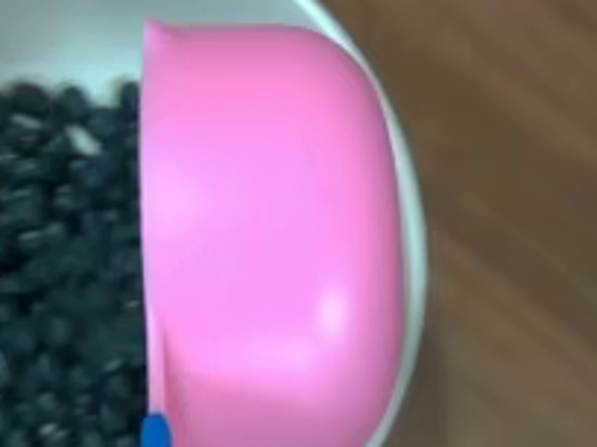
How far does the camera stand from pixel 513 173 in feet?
1.17

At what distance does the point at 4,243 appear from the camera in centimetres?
25.1

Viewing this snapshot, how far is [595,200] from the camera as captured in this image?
1.197 ft

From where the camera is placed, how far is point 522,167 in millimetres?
358

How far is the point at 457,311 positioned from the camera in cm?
34.3

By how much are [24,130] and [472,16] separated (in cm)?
17.4

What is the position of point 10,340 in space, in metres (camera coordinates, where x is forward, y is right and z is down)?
(0.248, -0.078, 0.031)

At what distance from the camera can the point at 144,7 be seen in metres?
0.25

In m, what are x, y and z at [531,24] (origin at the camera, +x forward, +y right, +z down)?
(0.367, 0.082, -0.071)

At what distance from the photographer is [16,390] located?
9.71 inches

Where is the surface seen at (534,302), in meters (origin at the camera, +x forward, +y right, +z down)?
(0.352, 0.083, 0.029)

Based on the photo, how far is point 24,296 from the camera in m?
0.25

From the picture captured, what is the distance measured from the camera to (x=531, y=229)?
0.36m

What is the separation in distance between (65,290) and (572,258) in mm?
193
